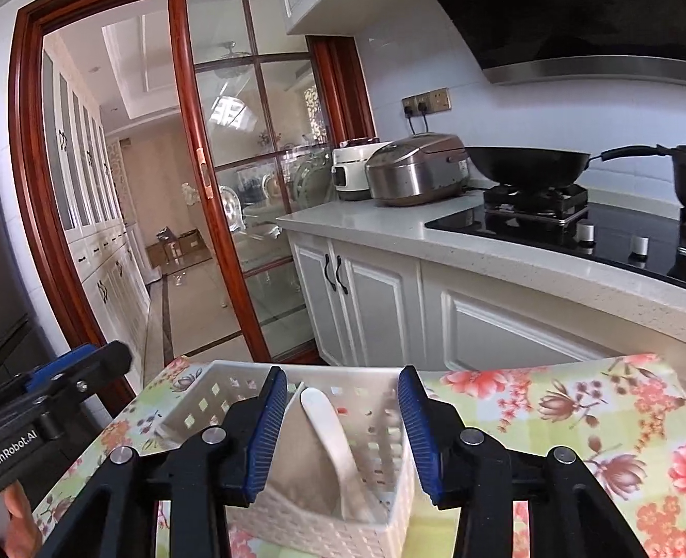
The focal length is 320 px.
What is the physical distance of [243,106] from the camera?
49.14 inches

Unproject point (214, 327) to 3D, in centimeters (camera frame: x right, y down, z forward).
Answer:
(-101.6, 37.5, 236.5)

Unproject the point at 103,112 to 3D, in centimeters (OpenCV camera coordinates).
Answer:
(-289.4, -209.4, 265.7)

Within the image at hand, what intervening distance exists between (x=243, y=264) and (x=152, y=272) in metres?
3.759

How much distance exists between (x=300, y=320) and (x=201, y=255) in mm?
3965

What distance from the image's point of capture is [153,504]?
60mm

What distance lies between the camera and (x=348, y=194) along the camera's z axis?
50.29 inches

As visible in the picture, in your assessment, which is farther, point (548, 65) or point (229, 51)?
point (229, 51)

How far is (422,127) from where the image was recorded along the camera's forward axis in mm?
1195

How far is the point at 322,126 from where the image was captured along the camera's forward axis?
1.474 m

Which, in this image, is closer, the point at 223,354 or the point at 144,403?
the point at 144,403

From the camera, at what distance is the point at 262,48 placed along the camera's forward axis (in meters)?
1.193

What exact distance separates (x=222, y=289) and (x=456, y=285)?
2.973 metres

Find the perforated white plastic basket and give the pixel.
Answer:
(380, 520)

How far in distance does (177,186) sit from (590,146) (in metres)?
5.823

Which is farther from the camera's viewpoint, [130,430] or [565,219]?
[565,219]

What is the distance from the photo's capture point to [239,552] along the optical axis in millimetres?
190

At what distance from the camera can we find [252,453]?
2.97 inches

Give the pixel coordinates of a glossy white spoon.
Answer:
(334,448)
